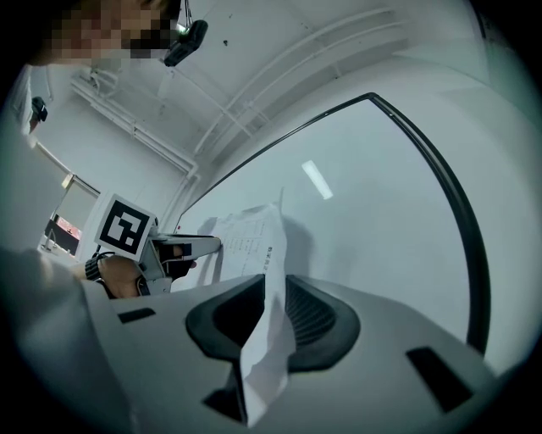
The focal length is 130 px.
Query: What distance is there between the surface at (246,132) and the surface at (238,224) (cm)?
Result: 165.9
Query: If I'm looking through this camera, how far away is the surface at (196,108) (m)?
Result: 1.734
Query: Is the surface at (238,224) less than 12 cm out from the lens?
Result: No.
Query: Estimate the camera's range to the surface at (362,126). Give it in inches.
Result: 5.4
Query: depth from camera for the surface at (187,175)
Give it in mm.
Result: 1914
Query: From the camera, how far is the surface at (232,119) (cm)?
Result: 130.6
